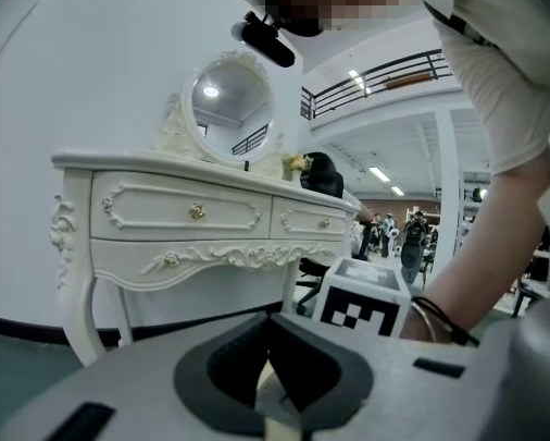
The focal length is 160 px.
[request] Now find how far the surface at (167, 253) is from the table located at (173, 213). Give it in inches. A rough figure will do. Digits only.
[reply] 3
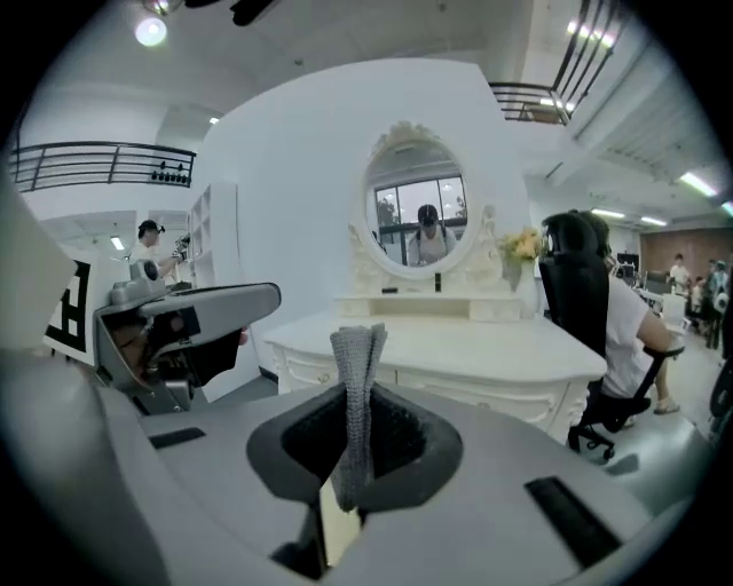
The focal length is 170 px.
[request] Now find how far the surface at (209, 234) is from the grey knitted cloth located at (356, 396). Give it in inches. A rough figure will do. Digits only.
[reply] 68
